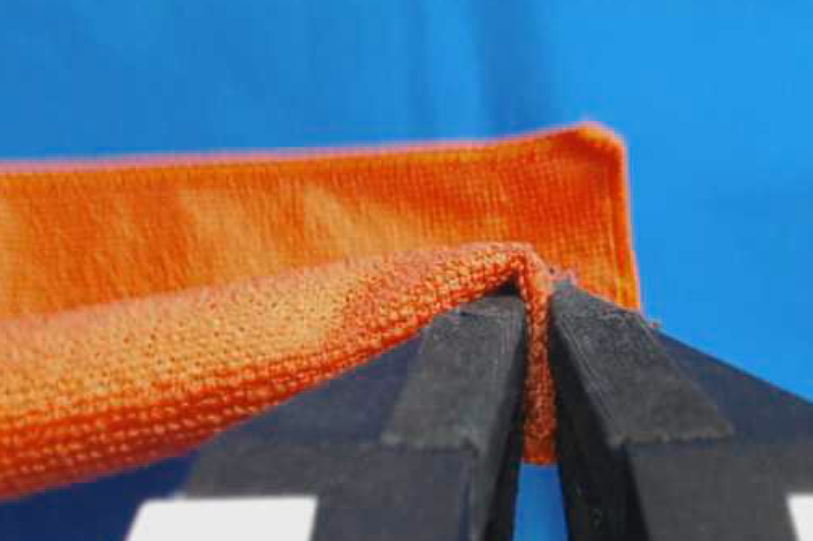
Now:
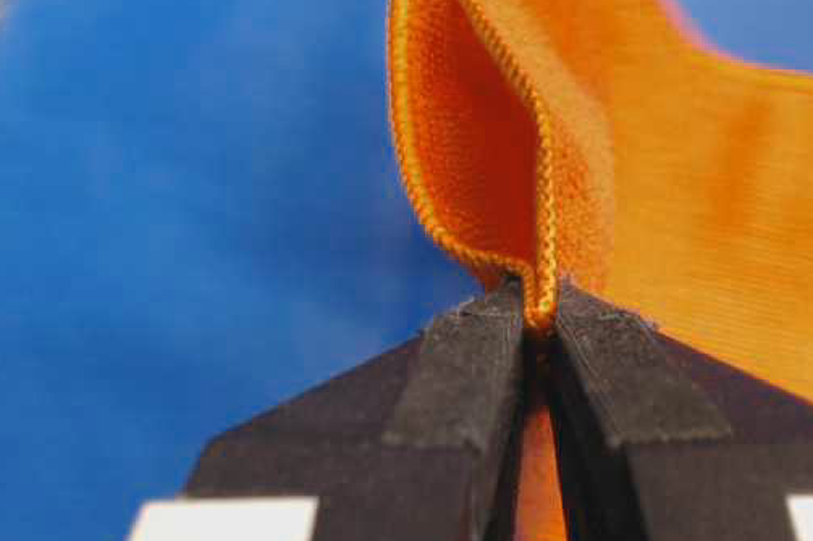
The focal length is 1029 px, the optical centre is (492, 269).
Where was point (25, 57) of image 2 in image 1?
out of view
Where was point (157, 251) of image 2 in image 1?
out of view
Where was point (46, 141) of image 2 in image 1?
out of view
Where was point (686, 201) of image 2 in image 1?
out of view
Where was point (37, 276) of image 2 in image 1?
out of view
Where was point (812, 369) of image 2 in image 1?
out of view
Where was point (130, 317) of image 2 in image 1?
out of view
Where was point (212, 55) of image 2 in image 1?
out of view
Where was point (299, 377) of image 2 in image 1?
out of view
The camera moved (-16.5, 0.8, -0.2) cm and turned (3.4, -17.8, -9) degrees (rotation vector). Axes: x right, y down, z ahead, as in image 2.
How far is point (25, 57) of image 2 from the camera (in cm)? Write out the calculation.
Match in image 1: out of view, so can't triangulate
Depth ≈ 34.1 cm
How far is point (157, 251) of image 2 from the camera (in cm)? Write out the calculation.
Match in image 1: out of view, so can't triangulate
Depth ≈ 30.3 cm
